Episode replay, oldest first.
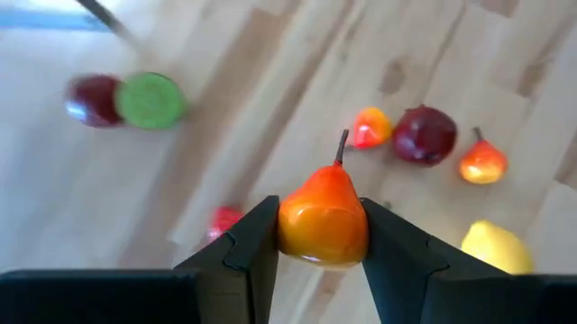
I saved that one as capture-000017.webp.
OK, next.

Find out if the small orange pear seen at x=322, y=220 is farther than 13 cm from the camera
No
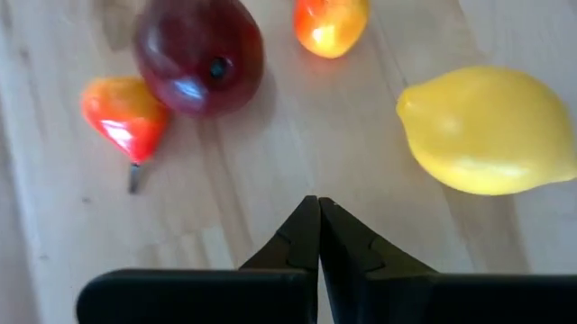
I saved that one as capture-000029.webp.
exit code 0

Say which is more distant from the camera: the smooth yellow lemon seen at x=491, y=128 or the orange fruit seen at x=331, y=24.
orange fruit
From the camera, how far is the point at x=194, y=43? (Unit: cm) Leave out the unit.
9.2
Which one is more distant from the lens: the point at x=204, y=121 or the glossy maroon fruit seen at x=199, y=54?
point at x=204, y=121
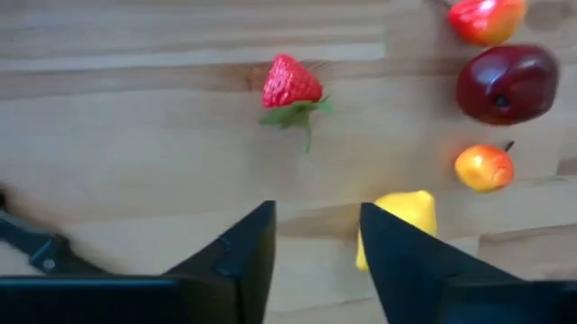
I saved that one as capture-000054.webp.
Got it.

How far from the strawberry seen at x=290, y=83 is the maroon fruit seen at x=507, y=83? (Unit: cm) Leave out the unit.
11.2
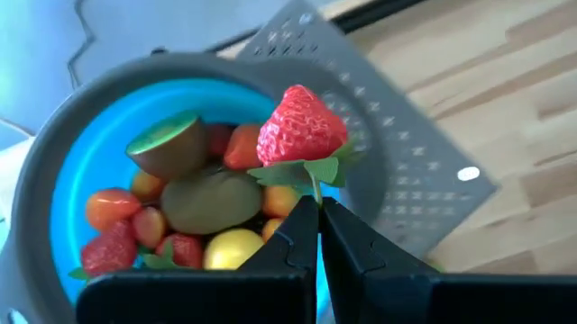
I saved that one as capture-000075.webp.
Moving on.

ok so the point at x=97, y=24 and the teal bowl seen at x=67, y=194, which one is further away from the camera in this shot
point at x=97, y=24
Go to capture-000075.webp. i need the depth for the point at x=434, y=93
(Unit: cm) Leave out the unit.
34.5
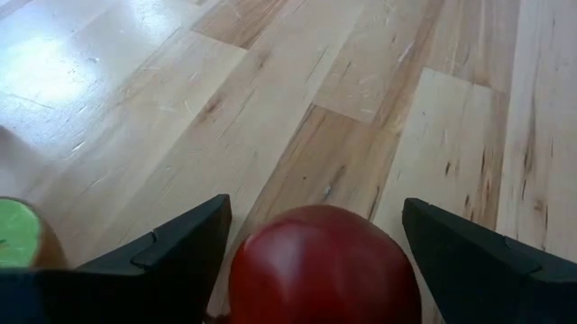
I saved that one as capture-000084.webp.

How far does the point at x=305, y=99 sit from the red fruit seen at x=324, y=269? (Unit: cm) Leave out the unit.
8.8
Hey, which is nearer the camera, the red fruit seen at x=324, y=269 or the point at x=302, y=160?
red fruit seen at x=324, y=269
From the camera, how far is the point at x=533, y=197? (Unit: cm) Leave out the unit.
11.9
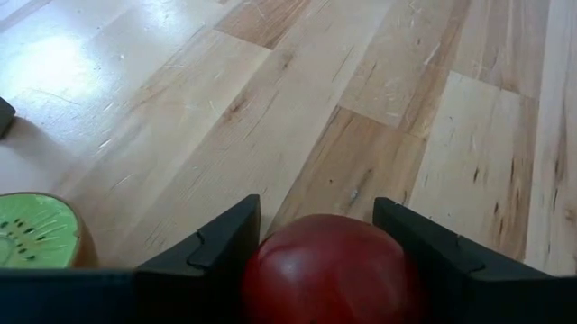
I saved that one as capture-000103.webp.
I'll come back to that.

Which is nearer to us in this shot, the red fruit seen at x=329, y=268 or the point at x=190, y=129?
red fruit seen at x=329, y=268
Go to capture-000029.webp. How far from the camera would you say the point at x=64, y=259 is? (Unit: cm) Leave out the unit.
12.9
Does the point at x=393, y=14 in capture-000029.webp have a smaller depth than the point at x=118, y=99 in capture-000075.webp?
Yes
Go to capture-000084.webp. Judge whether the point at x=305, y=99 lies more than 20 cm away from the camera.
No
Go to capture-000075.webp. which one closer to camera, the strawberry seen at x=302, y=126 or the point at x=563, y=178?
strawberry seen at x=302, y=126
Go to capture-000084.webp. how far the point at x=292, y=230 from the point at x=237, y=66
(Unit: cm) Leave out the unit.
10.1
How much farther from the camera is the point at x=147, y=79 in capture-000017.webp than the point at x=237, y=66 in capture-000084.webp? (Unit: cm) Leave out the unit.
9.0
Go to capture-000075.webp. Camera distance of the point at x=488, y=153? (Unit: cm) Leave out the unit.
33.8
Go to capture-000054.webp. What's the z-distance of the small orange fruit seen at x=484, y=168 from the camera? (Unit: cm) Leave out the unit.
18.1
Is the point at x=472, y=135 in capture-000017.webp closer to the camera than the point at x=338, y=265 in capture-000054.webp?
No
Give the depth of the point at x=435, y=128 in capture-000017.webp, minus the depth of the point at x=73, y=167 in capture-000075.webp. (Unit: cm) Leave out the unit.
3.2
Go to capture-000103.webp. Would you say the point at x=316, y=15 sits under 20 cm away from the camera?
Yes
